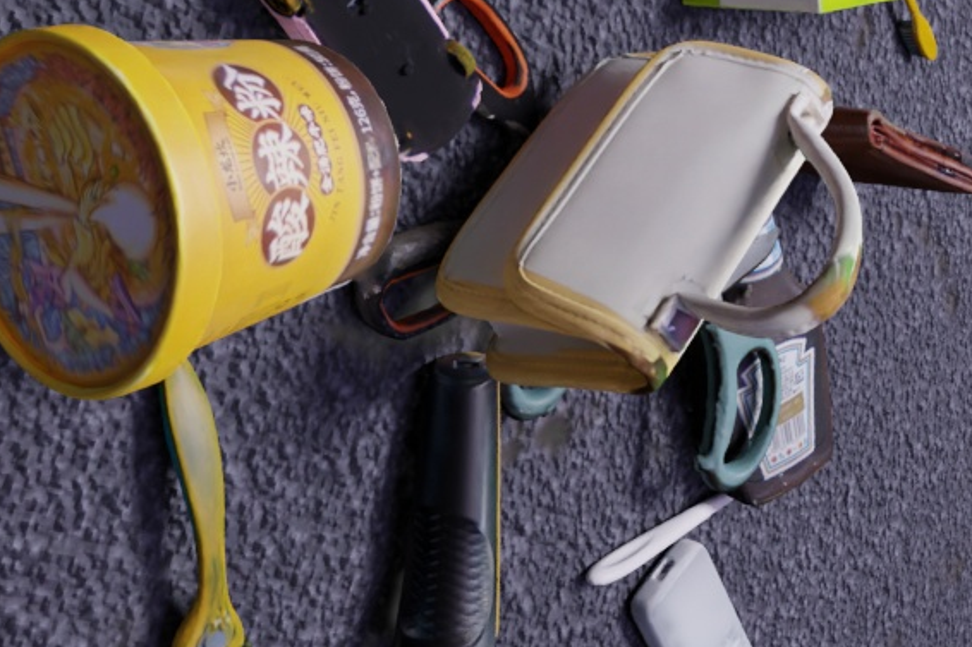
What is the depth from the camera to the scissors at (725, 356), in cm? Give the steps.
Edges: (504, 413), (779, 244)
Real size across the view ≈ 15.6 cm
Size in the image = √((779 − 504)² + (413 − 244)²) = 323 px
Focal length ≈ 1580 px
Depth = focal length × real size ÷ size in the image = 1580 × 15.6 ÷ 323 = 76.3 cm
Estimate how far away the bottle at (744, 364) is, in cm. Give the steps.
Edges: (770, 221), (793, 489)
Real size across the view ≈ 14.1 cm
Size in the image = √((793 − 770)² + (489 − 221)²) = 269 px
Depth = focal length × real size ÷ size in the image = 1580 × 14.1 ÷ 269 = 82.8 cm
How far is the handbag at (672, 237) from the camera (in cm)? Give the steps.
Edges: (444, 255), (862, 253)
Real size across the view ≈ 16.9 cm
Size in the image = √((862 − 444)² + (255 − 253)²) = 418 px
Depth = focal length × real size ÷ size in the image = 1580 × 16.9 ÷ 418 = 63.9 cm
